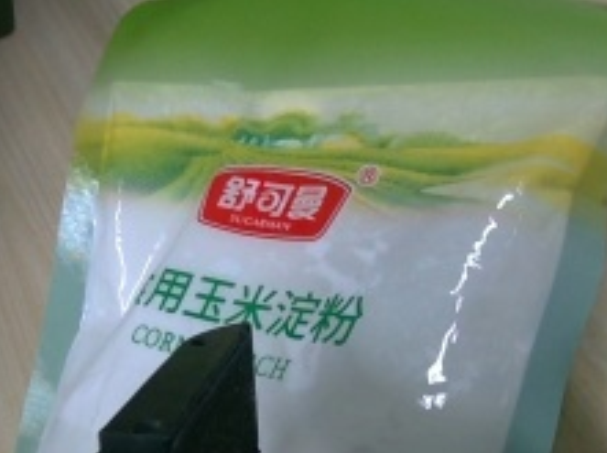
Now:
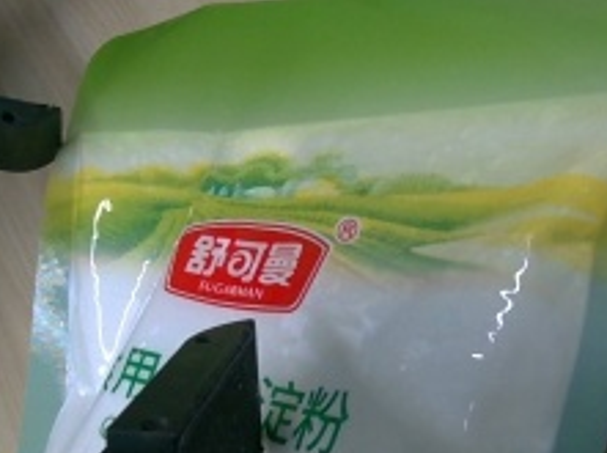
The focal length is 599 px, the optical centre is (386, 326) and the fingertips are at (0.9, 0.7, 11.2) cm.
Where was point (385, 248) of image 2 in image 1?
[399, 189]
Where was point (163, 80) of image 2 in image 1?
[199, 43]
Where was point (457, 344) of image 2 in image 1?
[460, 259]
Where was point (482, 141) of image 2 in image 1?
[485, 108]
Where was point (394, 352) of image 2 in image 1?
[405, 266]
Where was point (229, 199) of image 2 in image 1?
[259, 147]
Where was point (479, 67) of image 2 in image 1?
[485, 49]
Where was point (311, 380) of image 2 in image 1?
[328, 290]
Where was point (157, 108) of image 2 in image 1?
[192, 66]
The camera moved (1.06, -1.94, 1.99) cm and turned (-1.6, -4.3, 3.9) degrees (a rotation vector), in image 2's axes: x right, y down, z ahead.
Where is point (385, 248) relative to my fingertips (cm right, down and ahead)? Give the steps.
Same point in image 1: (399, 189)
Lens distortion: small
With the camera's turn undone = (399, 189) rotated by (1.6, 4.3, -3.9) degrees = (434, 169)
Shift in y = 169 - 248 = -79 px
Pixels from centre = 169 - 326 = -157 px
Depth = (focal length × move down - pixels from centre × move ahead) / shift = (599 × (-1.94) - (-157) × 1.99) / (-79) = (-1162.06 - (-312.43)) / (-79) = -849.63 / (-79) = 10.8 cm
Right of the camera = (x - centre x) × depth / focal length = (385 - 386) × 10.8 / 599 = 0.0 cm
Down from the camera = (y - centre y) × depth / focal length = (248 - 326) × 10.8 / 599 = -1.4 cm
From the fingertips = (right, down, depth) - fingertips = (0.0, -1.4, 10.8) - (0.9, 0.7, 11.2) = (-0.9, -2.1, -0.4) cm
Would the fingertips close on that exact spot? no
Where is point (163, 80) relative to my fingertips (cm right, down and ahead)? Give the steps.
Same point in image 1: (199, 43)
Lens distortion: small
With the camera's turn undone = (199, 43) rotated by (1.6, 4.3, -3.9) degrees = (226, 40)
Shift in x = 226 - 163 = 63 px
Pixels from centre = 226 - 386 = -160 px
Depth = (focal length × move right - pixels from centre × move ahead) / shift = (599 × 1.06 - (-160) × 1.99) / 63 = (634.94 - (-318.4)) / 63 = 953.34 / 63 = 15.1 cm
Right of the camera = (x - centre x) × depth / focal length = (163 - 386) × 15.1 / 599 = -5.6 cm
Down from the camera = (y - centre y) × depth / focal length = (80 - 326) × 15.1 / 599 = -6.2 cm
From the fingertips = (right, down, depth) - fingertips = (-5.6, -6.2, 15.1) - (0.9, 0.7, 11.2) = (-6.5, -6.9, 3.9) cm
Would the fingertips close on that exact spot? no
